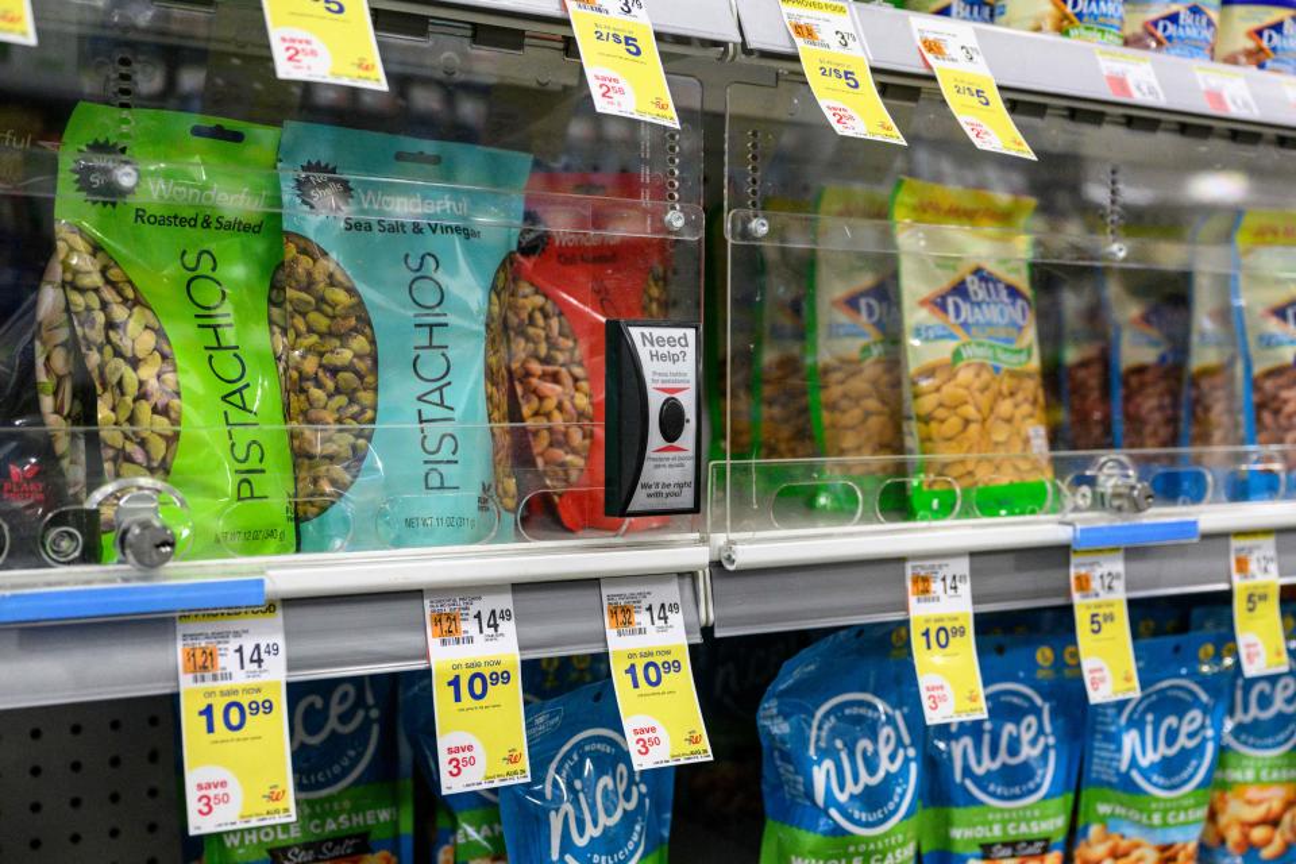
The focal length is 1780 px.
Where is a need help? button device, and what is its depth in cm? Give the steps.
Location: (652, 419)
Edges: (651, 515), (652, 321)
Size in pixels = √((652 − 651)² + (515 − 321)²) = 194 px
True size ≈ 11.1 cm
Distance from the camera = focal length × true size ÷ size in pixels = 1780 × 11.1 ÷ 194 = 101.8 cm
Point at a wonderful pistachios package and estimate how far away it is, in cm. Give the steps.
Location: (170, 321)
Edges: (138, 111), (203, 556)
Size in pixels = √((203 − 138)² + (556 − 111)²) = 450 px
True size ≈ 25.3 cm
Distance from the camera = focal length × true size ÷ size in pixels = 1780 × 25.3 ÷ 450 = 100.1 cm
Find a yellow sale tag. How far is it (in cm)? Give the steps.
Location: (235, 720)
Edges: (230, 612), (240, 828)
Size in pixels = √((240 − 230)² + (828 − 612)²) = 216 px
True size ≈ 11.4 cm
Distance from the camera = focal length × true size ÷ size in pixels = 1780 × 11.4 ÷ 216 = 93.9 cm
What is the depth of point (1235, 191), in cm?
141.8
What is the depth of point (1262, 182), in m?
1.42
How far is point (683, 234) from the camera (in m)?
1.11
